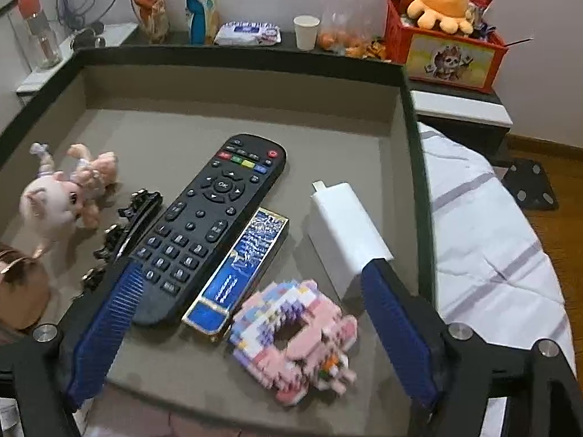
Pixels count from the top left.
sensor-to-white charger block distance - 16 cm
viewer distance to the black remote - 19 cm
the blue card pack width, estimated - 2 cm
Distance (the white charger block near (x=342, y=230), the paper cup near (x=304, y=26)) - 88 cm
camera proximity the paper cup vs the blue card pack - the blue card pack
